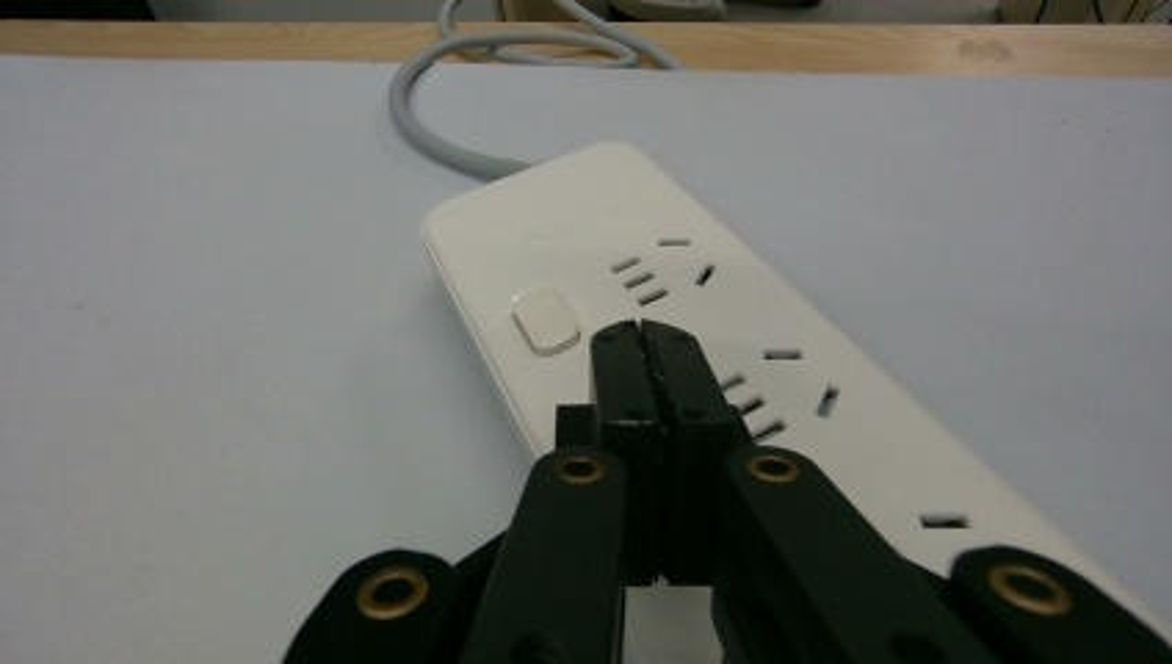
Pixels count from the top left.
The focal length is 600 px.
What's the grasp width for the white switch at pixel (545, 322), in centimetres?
roughly 1.2 centimetres
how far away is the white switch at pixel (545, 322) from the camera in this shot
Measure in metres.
roughly 0.136 metres
